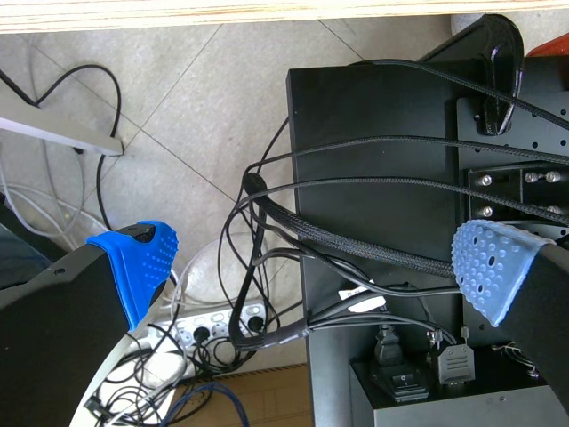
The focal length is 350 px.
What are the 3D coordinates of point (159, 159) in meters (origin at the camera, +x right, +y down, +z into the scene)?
(-0.296, -0.142, 0.811)

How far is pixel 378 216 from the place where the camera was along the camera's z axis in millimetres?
352

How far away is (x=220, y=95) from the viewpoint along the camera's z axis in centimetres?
80.8

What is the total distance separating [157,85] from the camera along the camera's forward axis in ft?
2.602

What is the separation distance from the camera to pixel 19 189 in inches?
30.88

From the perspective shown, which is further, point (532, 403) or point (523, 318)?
point (532, 403)

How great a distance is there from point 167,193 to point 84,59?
0.348m

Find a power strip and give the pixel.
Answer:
(214, 330)

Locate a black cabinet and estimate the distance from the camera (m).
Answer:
(382,201), 0.351 m

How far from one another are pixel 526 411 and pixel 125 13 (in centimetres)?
39.5

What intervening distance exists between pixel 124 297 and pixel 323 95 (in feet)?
0.948

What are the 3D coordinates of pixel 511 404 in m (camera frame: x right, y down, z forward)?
(0.194, 0.158, 0.298)

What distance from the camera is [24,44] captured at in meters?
0.760

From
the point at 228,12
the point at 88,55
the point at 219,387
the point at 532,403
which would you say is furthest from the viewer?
the point at 88,55

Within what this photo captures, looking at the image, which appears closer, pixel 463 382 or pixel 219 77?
pixel 463 382

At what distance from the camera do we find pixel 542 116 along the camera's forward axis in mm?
224

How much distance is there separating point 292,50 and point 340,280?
2.129 ft

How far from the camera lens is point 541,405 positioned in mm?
301

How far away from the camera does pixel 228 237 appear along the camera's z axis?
29.33 inches
